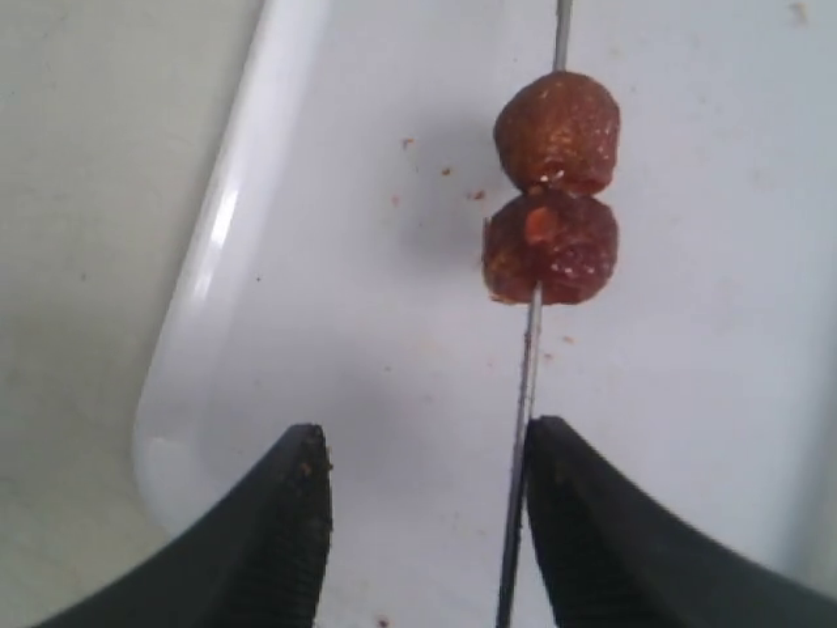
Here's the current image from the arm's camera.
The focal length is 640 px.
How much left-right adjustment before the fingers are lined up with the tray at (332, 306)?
left 2.5cm
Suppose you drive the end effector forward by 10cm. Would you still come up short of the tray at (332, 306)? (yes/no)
no
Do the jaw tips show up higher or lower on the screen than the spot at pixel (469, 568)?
higher
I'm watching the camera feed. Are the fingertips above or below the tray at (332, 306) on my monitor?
below
